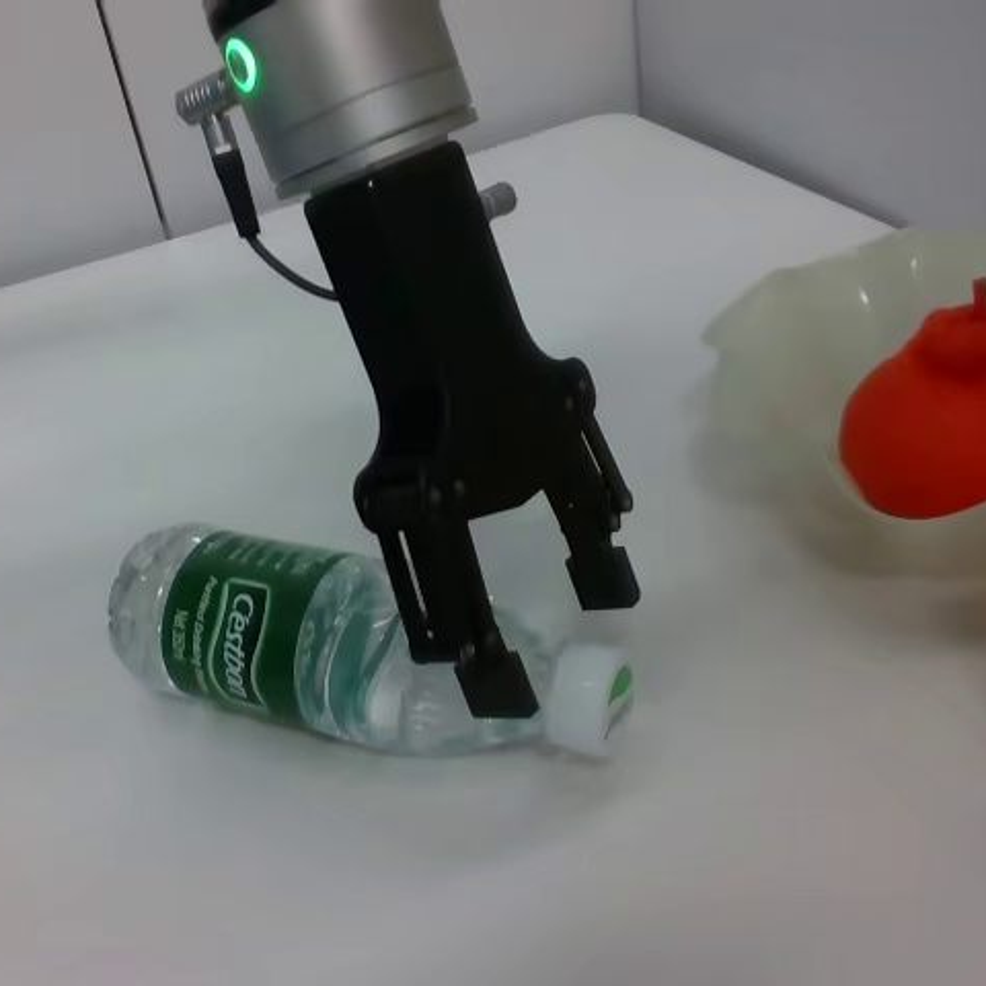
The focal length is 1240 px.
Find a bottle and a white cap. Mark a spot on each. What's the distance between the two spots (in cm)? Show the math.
Bottle: pixel (272, 631), depth ≈ 39.8 cm
White cap: pixel (592, 697), depth ≈ 36.5 cm
Difference in the image plane ≈ 9.8 cm
Depth difference = 39.8 - 36.5 = 3.3 cm
Straight-line distance = √(difference in the image plane² + depth difference²) = √(9.8² + 3.3²) = 10.3 cm
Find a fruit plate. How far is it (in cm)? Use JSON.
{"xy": [810, 329], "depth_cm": 52.3}
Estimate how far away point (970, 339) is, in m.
0.429
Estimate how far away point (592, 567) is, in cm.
38.9
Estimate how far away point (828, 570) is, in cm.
45.1
